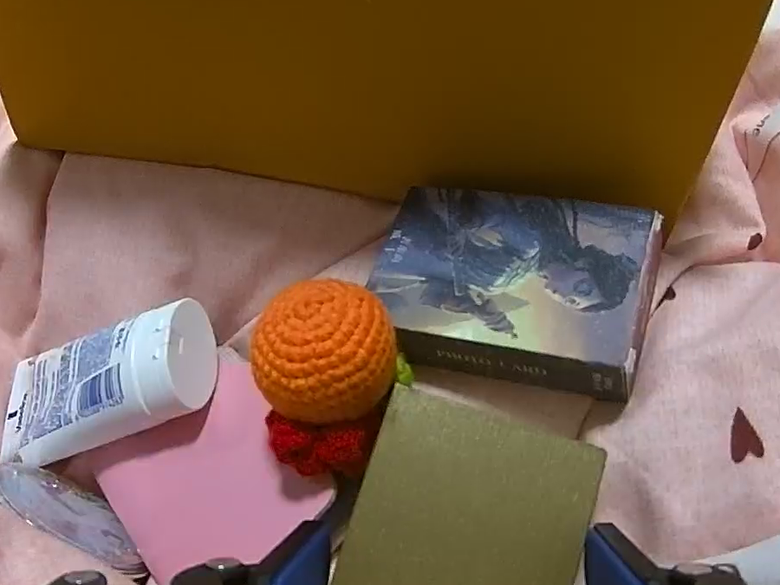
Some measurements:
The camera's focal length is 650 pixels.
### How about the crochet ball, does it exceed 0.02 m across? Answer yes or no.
yes

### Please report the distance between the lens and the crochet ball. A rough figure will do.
0.17 m

